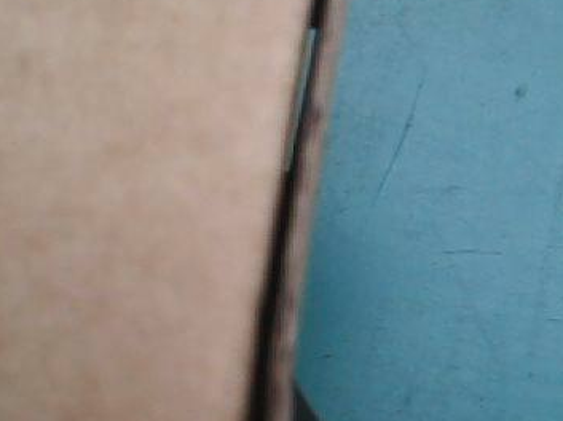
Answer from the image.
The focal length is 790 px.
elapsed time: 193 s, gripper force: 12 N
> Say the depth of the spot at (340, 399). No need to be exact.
about 264 millimeters
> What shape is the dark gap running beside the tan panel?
Long, thin and slanted
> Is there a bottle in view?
No, there is no bottle in view.
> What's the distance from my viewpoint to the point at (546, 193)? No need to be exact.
about 264 millimeters
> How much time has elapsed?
193 s
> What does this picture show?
It shows a blurry close-up of a plain tan, cardboard-like object with a thin edge strip, next to a scuffed blue surface.
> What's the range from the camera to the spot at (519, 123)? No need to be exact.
about 263 millimeters
